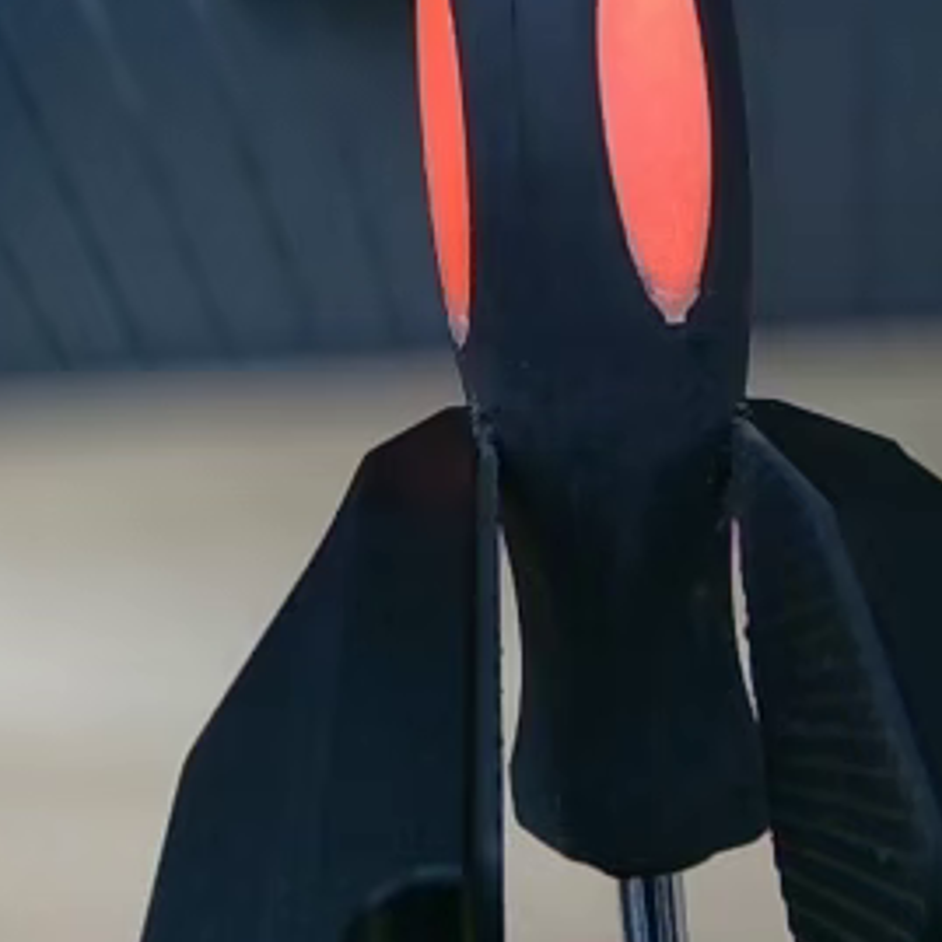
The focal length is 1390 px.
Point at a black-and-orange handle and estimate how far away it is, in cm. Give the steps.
Position in the image: (579, 43)
Edges: (449, 308), (746, 281)
Apparent span = √((746 - 449)² + (308 - 281)²) = 298 px
Actual span ≈ 2.1 cm
Distance from the camera = focal length · actual span / apparent span = 1390 · 2.1 / 298 = 9.8 cm
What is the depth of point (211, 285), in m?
0.38
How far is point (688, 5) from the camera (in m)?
0.09
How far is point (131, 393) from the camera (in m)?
0.41
